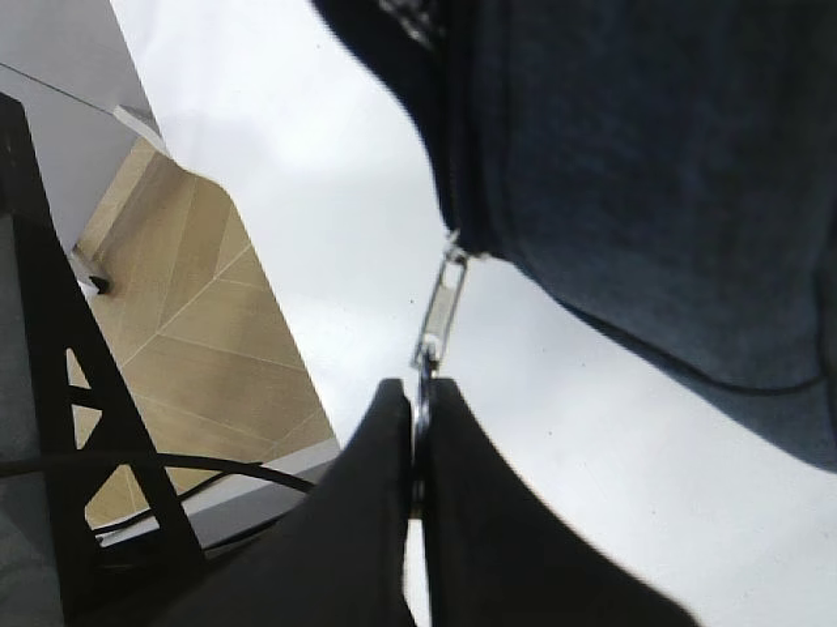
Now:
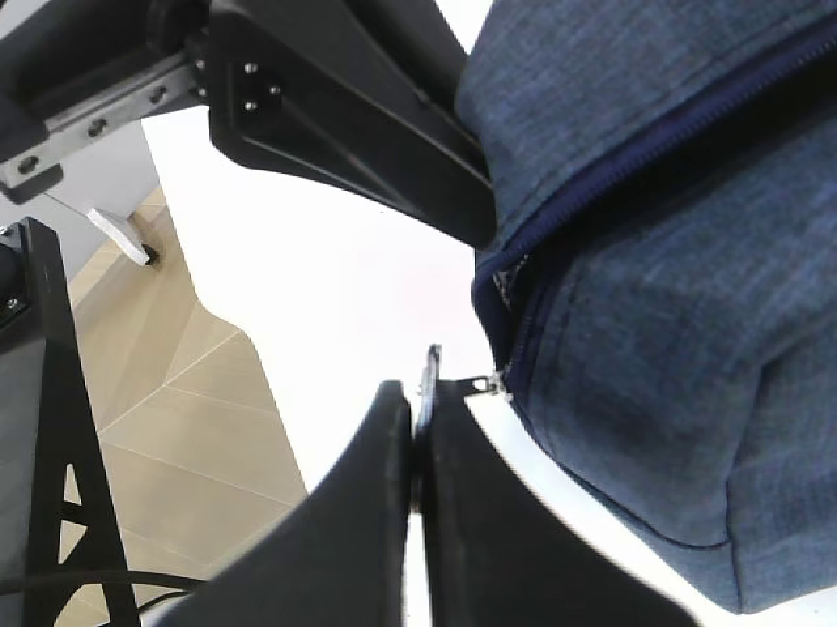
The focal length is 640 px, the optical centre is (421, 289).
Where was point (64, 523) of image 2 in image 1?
[76, 407]
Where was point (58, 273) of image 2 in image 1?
[23, 145]
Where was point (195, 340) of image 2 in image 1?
[238, 231]
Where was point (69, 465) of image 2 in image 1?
[69, 350]
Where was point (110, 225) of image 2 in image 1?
[140, 123]
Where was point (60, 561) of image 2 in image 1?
[79, 446]
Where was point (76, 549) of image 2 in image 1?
[94, 433]
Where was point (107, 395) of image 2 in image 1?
[164, 292]
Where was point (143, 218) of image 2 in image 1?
hidden
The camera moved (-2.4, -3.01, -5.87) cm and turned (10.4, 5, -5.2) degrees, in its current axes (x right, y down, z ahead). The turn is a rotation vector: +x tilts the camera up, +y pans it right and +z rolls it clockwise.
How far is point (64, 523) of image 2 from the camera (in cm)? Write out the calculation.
Match in image 1: (76, 407)
Lens distortion: small
With the camera's turn undone = (76, 407) rotated by (-10.4, -5, 5.2) degrees = (-36, 504)
Parallax in x = -36 - 64 = -100 px
Pixels from centre = -36 - 421 = -457 px
Depth = (focal length * move right - pixels from centre * move ahead) / parallax = (640 * (-2.4) - (-457) * (-5.87)) / (-100) = (-1536 - 2682.59) / (-100) = -4218.59 / (-100) = 42.2 cm
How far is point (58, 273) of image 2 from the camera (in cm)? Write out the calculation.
Match in image 1: (23, 145)
Lens distortion: small
With the camera's turn undone = (23, 145) rotated by (-10.4, -5, 5.2) degrees = (-35, 220)
Parallax in x = -35 - 58 = -93 px
Pixels from centre = -35 - 421 = -456 px
Depth = (focal length * move right - pixels from centre * move ahead) / parallax = (640 * (-2.4) - (-456) * (-5.87)) / (-93) = (-1536 - 2676.72) / (-93) = -4212.72 / (-93) = 45.3 cm
